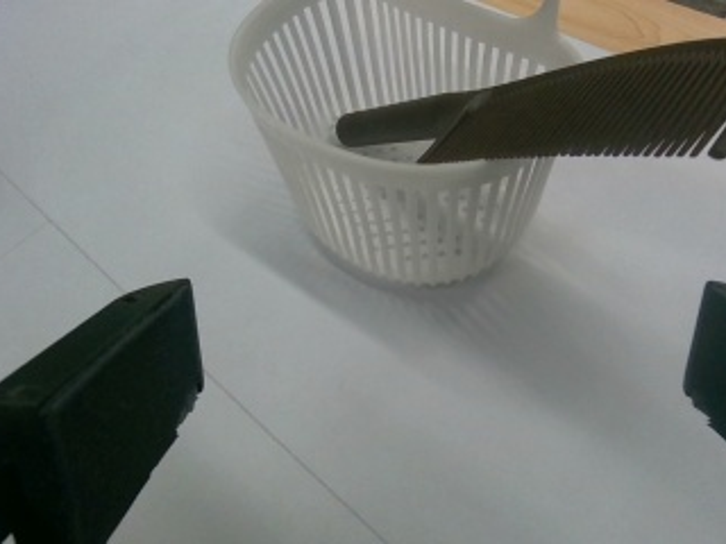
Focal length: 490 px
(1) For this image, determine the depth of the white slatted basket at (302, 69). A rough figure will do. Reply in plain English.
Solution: The white slatted basket at (302, 69) is at a depth of 25 cm.
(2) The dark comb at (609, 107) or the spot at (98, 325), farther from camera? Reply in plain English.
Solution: Looking at the dark comb at (609, 107) and the spot at (98, 325), the one further back is the dark comb at (609, 107).
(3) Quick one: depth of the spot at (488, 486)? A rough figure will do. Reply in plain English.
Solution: The spot at (488, 486) sits 19 cm from the camera.
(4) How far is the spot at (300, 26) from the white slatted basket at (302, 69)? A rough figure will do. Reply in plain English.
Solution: The actual distance between the spot at (300, 26) and the white slatted basket at (302, 69) is close to 2 cm.
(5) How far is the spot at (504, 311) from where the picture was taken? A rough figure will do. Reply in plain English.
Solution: The spot at (504, 311) appears at a camera distance of 23 cm.
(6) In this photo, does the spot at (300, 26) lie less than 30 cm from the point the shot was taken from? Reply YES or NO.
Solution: YES.
